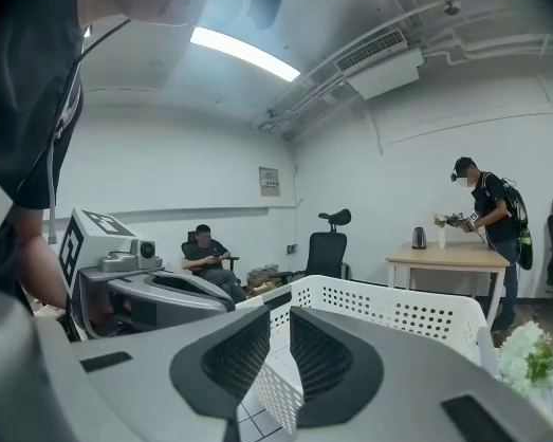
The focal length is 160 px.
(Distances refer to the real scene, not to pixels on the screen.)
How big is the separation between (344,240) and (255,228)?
196.3 cm

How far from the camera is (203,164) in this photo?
2393mm

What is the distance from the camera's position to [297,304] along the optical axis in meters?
0.347

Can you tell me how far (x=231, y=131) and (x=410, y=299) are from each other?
3233 millimetres

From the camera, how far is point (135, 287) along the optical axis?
0.333 feet

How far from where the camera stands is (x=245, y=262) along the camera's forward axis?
8.969ft

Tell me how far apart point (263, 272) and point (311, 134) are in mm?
2809

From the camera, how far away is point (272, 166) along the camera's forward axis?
3.167m

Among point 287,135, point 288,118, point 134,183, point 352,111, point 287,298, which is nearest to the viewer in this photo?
point 287,298

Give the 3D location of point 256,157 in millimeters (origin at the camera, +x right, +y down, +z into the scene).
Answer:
(-382, -1228, 2970)

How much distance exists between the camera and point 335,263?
1167 millimetres

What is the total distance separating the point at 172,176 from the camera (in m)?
2.123

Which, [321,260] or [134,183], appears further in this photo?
[134,183]

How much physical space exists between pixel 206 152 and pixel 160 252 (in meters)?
1.710

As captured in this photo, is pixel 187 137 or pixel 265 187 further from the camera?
pixel 265 187

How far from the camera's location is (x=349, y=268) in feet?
8.236

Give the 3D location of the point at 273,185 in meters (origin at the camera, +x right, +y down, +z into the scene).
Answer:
(-0.063, -0.704, 3.149)

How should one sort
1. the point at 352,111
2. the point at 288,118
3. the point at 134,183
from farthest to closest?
1. the point at 288,118
2. the point at 352,111
3. the point at 134,183

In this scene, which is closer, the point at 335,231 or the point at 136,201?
the point at 335,231

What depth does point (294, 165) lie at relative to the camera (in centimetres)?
349.5

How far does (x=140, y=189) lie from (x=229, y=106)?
185.2 centimetres

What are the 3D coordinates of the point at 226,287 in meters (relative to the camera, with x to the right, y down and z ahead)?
(-0.507, 0.667, 1.505)

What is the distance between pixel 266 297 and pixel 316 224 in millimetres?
2894
